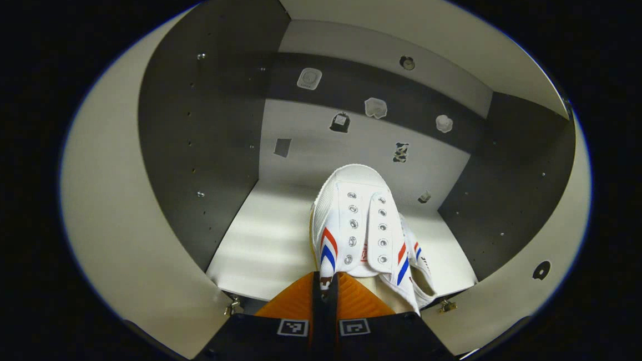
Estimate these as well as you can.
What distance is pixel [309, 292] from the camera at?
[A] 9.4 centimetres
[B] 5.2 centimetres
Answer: [A] 9.4 centimetres
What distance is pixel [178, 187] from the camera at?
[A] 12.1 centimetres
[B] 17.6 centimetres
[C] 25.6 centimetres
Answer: [A] 12.1 centimetres
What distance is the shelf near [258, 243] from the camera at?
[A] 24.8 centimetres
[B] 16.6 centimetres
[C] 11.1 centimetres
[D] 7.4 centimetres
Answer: [A] 24.8 centimetres
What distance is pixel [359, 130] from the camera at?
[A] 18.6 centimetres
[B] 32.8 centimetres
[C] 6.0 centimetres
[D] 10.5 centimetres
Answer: [B] 32.8 centimetres
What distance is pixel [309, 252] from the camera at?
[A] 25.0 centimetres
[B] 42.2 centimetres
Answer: [A] 25.0 centimetres
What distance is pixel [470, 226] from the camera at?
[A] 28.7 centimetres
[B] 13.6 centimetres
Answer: [A] 28.7 centimetres
